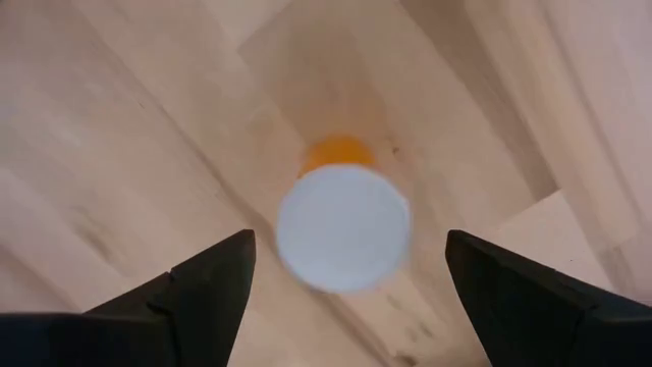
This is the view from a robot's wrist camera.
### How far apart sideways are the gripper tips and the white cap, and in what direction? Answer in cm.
About 0.5 centimeters to the left.

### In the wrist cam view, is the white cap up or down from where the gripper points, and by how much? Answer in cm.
I'd say 0.6 centimeters up.

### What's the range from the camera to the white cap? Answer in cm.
10.5 centimeters, roughly.

